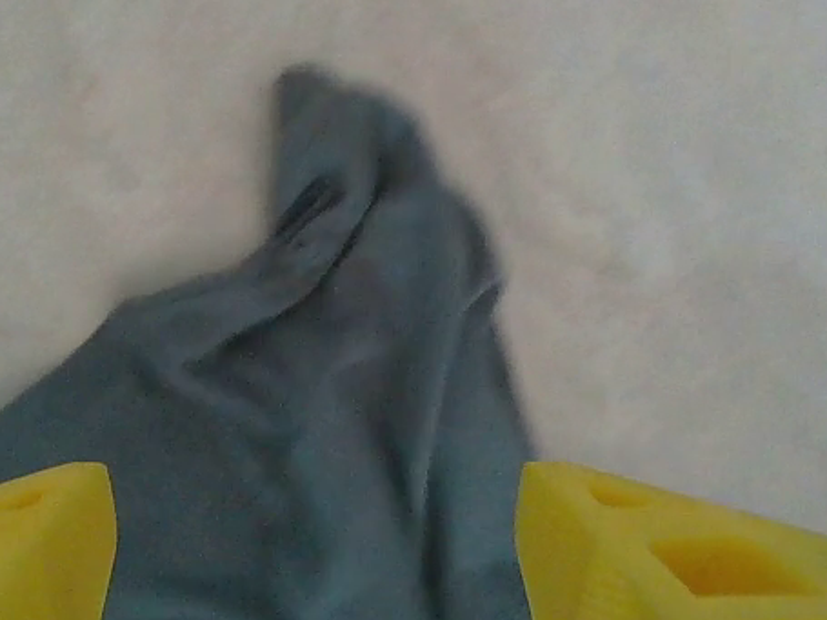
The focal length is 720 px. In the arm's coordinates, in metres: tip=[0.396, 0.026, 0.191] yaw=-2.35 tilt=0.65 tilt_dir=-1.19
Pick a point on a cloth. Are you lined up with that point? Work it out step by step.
Cloth: pixel (297, 415)
Going straight down, the gripper lands at: (176, 396)
Gap right in the picture ≈ 0.042 m
Gap up in the picture ≈ -0.008 m
Picture right, in the arm's axes = (cos(yaw), sin(yaw)) = (cos(-2.35), sin(-2.35)) = (-0.703, -0.711)
Picture up, in the arm's axes = (-sin(yaw), cos(yaw)) = (0.711, -0.703)
Move = gap right × picture right + gap up × picture up = 0.042 × (-0.703, -0.711) + (-0.008) × (0.711, -0.703) = (-0.035, -0.024) m
Goal = tip + move = (0.396, 0.026) + (-0.035, -0.024) = (0.361, 0.002) m
Distance to move = √((-0.035)² + (-0.024)²) = 0.042 m
Lined up (within 0.02 m)? 0.042 ≥ 0.02, so no
